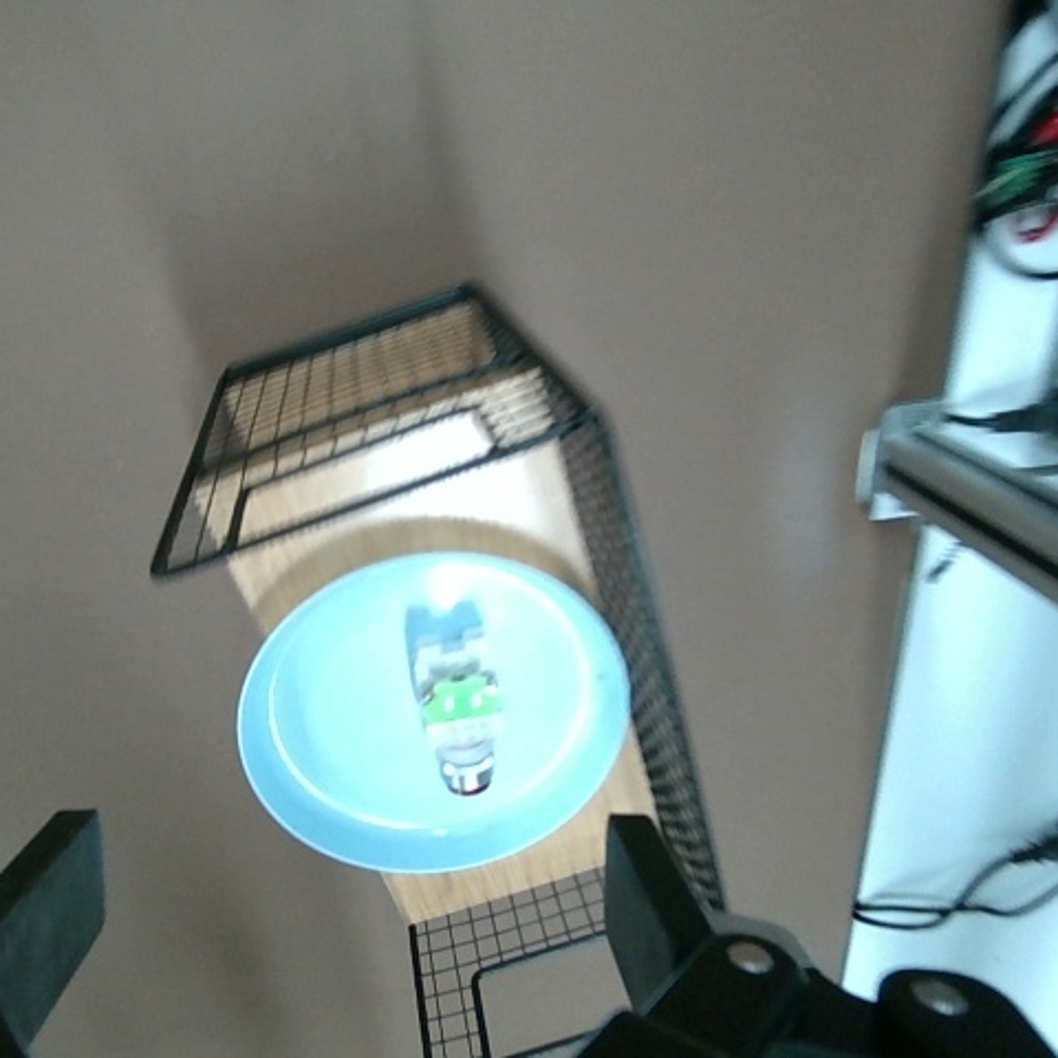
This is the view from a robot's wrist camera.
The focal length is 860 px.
Any idea how wide the plate @ <433, 710> is? (Unit: centimeters)

18.2 centimetres

What's the camera depth reading for the plate @ <433, 710>? (Unit: centimeters)

38.2 centimetres

